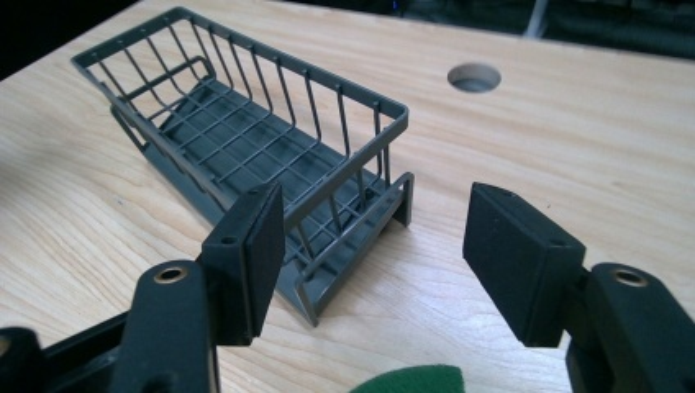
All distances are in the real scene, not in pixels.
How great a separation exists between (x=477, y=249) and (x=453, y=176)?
18.4 cm

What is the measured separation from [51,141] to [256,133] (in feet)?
0.828

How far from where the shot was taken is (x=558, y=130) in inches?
11.36

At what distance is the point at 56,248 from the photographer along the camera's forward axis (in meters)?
0.278

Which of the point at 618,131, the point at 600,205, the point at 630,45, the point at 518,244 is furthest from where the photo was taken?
the point at 630,45

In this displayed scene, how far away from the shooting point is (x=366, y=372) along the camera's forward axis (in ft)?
0.643

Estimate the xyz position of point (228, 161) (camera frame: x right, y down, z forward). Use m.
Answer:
(-0.088, -0.026, 0.266)

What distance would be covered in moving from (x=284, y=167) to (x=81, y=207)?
0.192 m

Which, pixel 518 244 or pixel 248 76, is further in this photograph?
pixel 248 76

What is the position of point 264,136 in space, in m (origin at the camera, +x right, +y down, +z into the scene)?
(-0.064, -0.047, 0.279)

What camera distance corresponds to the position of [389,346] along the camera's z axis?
203 millimetres

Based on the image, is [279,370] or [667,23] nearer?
[279,370]

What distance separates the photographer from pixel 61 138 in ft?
1.211

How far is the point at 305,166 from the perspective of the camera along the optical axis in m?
0.257

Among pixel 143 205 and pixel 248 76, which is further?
pixel 248 76

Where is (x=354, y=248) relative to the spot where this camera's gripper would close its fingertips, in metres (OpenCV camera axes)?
(-0.004, 0.024, 0.098)

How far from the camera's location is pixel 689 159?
255mm

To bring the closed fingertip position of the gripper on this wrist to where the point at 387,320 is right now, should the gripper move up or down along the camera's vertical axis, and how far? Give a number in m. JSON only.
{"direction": "down", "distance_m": 0.067}

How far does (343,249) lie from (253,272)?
141 mm

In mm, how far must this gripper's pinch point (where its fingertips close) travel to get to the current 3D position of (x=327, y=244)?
106

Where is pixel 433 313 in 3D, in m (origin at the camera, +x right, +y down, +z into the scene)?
(0.051, 0.070, 0.211)

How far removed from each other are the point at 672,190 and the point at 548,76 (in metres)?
0.146

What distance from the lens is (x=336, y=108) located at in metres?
0.339

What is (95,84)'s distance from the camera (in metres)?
0.228

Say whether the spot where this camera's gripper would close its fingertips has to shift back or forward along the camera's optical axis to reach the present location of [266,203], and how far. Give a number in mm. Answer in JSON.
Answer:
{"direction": "back", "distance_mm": 23}

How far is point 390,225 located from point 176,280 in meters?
0.197

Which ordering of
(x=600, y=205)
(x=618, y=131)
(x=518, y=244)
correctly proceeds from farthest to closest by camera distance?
(x=618, y=131)
(x=600, y=205)
(x=518, y=244)
